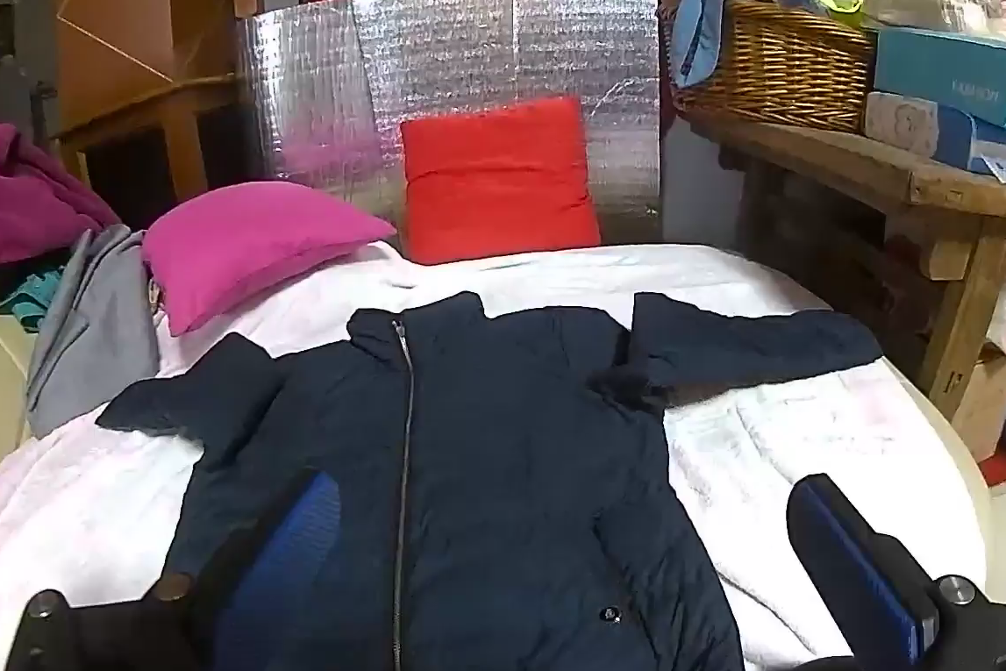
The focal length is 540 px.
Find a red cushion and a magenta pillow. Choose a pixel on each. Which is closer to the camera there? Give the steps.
Red cushion: pixel (498, 181), depth ≈ 109.0 cm
Magenta pillow: pixel (235, 240), depth ≈ 71.1 cm
Comparison: 71.1 < 109.0
Closer to the camera: magenta pillow
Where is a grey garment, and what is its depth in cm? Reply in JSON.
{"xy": [99, 280], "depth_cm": 68.3}
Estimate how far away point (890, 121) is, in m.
0.700
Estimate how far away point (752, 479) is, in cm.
44.4
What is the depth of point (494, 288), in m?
0.859
